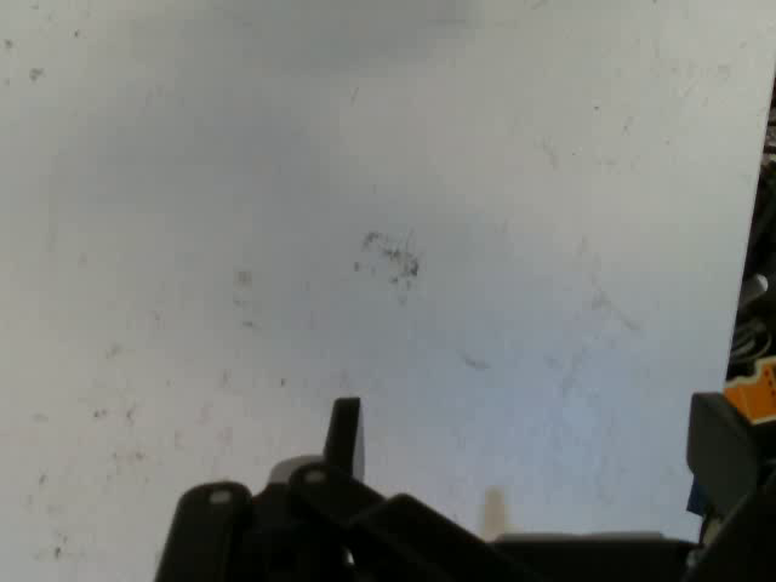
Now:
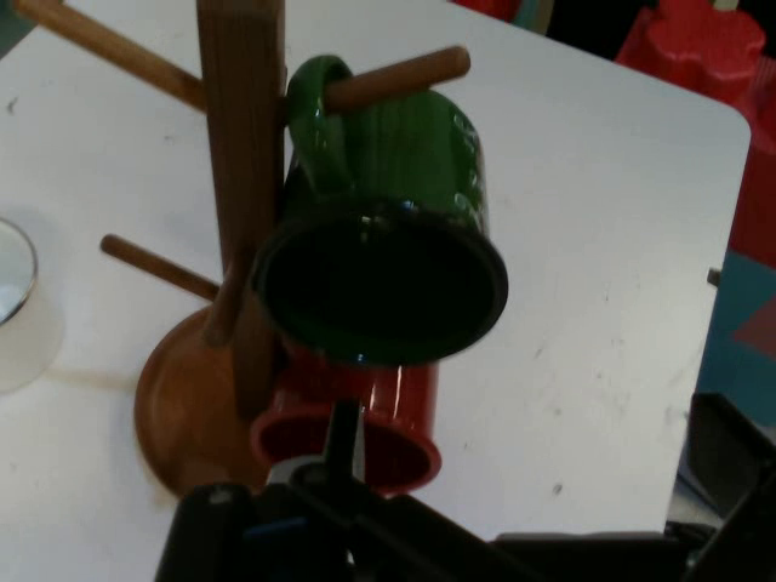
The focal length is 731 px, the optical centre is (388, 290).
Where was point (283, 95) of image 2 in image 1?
out of view
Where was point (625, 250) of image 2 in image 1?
out of view
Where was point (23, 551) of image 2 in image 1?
[168, 35]
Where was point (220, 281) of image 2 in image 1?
out of view
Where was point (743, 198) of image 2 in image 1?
out of view
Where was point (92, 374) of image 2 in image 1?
out of view
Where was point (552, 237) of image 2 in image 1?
out of view
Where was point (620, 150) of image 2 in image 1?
out of view
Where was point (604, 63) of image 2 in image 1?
out of view
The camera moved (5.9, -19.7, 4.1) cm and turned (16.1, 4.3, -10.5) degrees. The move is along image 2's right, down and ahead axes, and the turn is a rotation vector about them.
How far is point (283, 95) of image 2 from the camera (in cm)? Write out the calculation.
Match in image 1: out of view, so can't triangulate
Depth by eye ~ 22.9 cm
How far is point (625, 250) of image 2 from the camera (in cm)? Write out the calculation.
Match in image 1: out of view, so can't triangulate
Depth by eye ~ 57.2 cm
